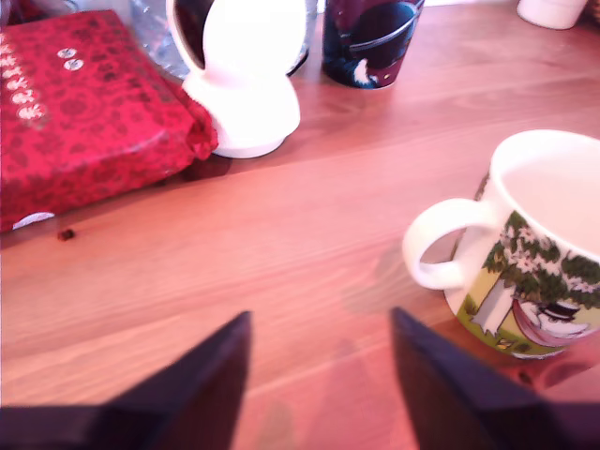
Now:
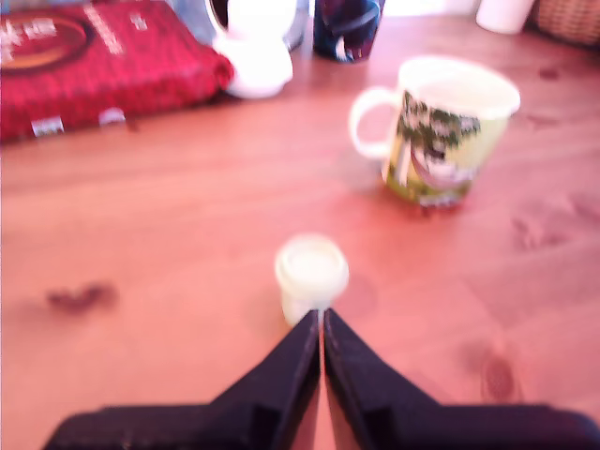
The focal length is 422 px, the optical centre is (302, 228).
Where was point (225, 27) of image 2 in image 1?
[201, 63]
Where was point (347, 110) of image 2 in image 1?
[378, 170]
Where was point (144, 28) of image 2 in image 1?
[78, 66]
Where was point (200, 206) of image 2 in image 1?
hidden
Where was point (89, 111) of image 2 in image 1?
out of view
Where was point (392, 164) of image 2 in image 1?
[472, 300]
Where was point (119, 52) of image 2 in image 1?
[35, 117]
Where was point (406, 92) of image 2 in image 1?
[515, 215]
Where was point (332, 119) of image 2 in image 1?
[360, 190]
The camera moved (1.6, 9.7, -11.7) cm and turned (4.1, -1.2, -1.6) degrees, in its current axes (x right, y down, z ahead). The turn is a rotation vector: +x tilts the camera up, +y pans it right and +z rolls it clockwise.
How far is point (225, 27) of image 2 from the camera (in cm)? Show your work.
Same point in image 1: (201, 63)
Lens distortion: small
Corrected for the turn = (201, 63) rotated by (-4.1, 1.2, 1.6) degrees = (217, 95)
Shift in y = 95 - 27 = 68 px
Pixels from centre = 95 - 228 = -133 px
Depth = (focal length × move down - pixels from centre × move ahead) / shift = (422 × 9.7 - (-133) × (-11.7)) / 68 = (4093.4 - 1556.1) / 68 = 2537.3 / 68 = 37.3 cm
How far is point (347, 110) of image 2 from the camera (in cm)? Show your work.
Same point in image 1: (378, 170)
Lens distortion: small
Corrected for the turn = (378, 170) rotated by (-4.1, 1.2, 1.6) degrees = (388, 203)
Shift in y = 203 - 110 = 93 px
Pixels from centre = 203 - 228 = -25 px
Depth = (focal length × move down - pixels from centre × move ahead) / shift = (422 × 9.7 - (-25) × (-11.7)) / 93 = (4093.4 - 292.5) / 93 = 3800.9 / 93 = 40.9 cm
